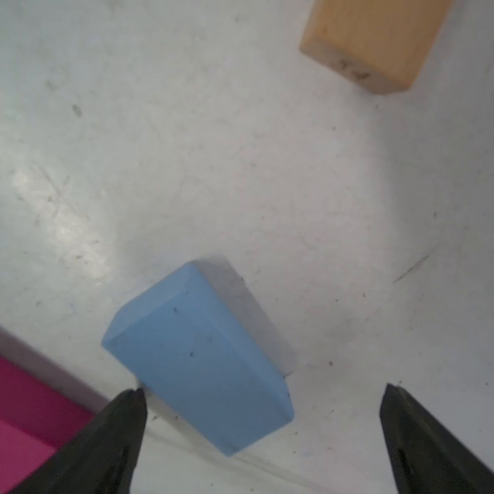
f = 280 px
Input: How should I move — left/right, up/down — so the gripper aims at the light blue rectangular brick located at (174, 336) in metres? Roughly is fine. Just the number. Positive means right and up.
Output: [-0.03, 0.03]
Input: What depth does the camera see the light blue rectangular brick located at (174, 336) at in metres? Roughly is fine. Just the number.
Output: 0.08
